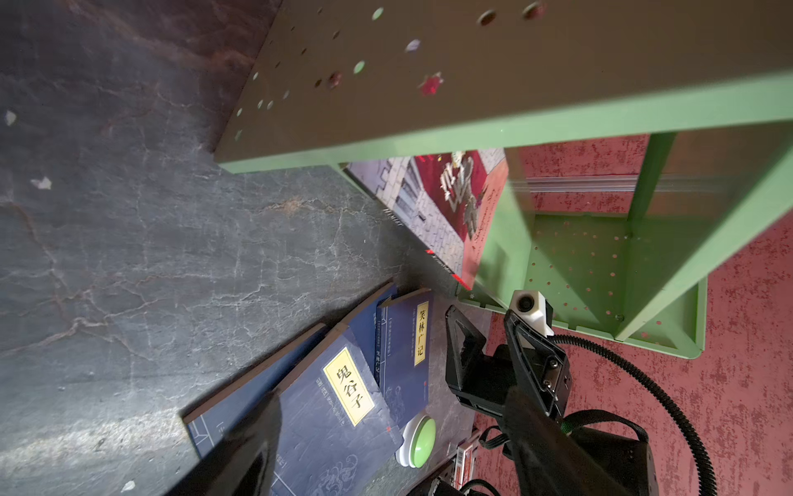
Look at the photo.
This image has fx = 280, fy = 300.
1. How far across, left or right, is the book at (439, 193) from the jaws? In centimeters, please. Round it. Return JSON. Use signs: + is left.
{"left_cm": -3}
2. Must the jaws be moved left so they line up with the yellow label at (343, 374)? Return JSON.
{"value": true}
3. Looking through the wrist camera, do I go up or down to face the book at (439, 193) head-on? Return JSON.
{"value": "up"}
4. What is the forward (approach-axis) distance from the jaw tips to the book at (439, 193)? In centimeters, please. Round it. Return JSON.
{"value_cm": 14}
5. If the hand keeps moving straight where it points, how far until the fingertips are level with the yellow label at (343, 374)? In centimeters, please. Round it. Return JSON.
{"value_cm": 14}
